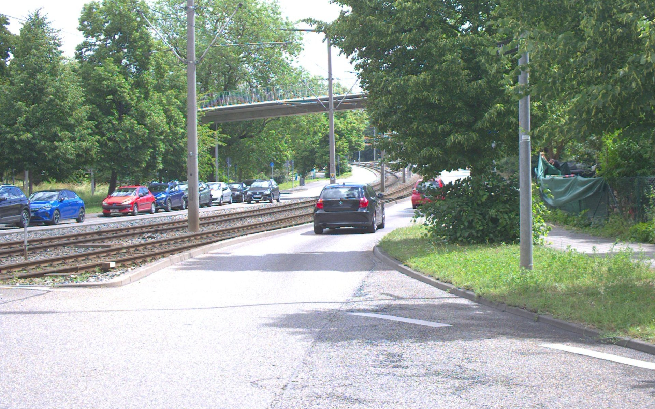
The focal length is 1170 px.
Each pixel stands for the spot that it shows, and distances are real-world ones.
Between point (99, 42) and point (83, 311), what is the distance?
5495 centimetres

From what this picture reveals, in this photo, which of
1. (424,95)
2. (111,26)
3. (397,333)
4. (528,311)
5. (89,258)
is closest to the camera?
(397,333)

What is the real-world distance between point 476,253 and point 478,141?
2510mm

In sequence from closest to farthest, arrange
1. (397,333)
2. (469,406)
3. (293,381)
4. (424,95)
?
(469,406) → (293,381) → (397,333) → (424,95)

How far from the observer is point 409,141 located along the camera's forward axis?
2222 cm

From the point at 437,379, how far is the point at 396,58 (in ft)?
45.2

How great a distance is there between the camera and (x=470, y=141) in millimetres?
21398

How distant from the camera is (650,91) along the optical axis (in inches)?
487

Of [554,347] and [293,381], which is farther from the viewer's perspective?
[554,347]

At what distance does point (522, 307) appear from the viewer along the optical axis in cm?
1337

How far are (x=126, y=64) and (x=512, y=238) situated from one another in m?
45.8

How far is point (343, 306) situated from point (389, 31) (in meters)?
8.57

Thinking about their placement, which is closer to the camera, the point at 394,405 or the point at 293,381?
the point at 394,405

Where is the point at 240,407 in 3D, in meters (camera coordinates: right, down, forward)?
(-0.58, 1.40, 7.92)

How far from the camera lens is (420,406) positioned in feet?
26.4

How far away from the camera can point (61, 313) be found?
13.3 m

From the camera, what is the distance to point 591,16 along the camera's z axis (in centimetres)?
1363

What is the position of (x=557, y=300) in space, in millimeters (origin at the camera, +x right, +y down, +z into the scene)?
(2647, 1140, 13348)

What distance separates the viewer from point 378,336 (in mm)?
11239

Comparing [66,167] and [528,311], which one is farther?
[66,167]

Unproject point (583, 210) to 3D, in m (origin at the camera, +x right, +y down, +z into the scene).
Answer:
(6.46, 0.25, 29.23)

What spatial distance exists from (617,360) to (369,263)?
1159 cm

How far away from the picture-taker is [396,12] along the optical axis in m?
21.9
